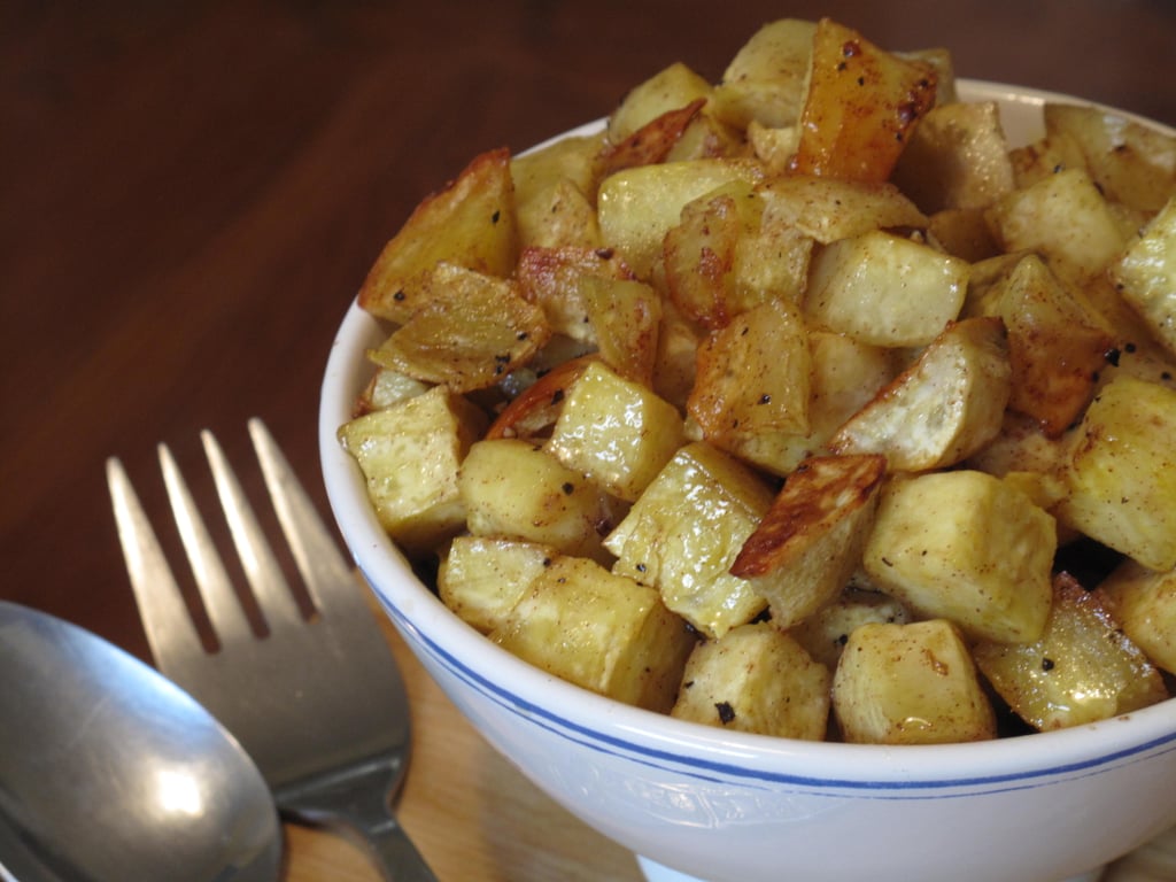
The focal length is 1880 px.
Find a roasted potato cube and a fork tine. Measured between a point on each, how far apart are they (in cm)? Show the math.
Roasted potato cube: at (600, 634), depth ≈ 21.8 cm
Fork tine: at (151, 575), depth ≈ 30.4 cm
Offset across the image ≈ 7.2 cm
Depth offset = 30.4 − 21.8 = 8.6 cm
Total distance = √(offset across the image² + depth offset²) = √(7.2² + 8.6²) = 11.2 cm
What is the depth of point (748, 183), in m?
0.24
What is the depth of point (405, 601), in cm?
22.4
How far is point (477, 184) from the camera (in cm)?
25.7
